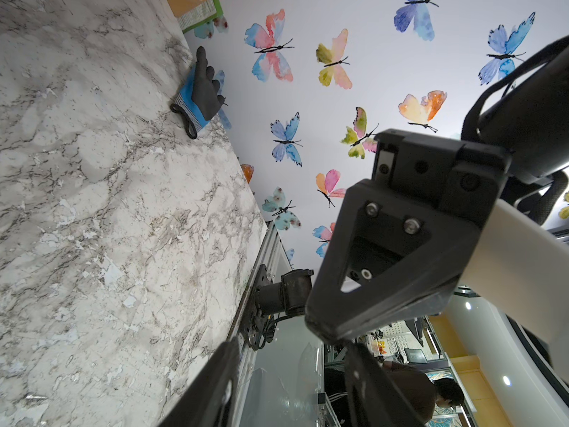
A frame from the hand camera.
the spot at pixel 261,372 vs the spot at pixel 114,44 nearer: spot at pixel 114,44
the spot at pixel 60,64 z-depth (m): 0.284
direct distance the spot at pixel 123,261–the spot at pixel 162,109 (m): 0.268
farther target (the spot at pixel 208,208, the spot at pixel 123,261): spot at pixel 208,208
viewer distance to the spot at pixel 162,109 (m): 0.433
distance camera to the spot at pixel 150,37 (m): 0.457
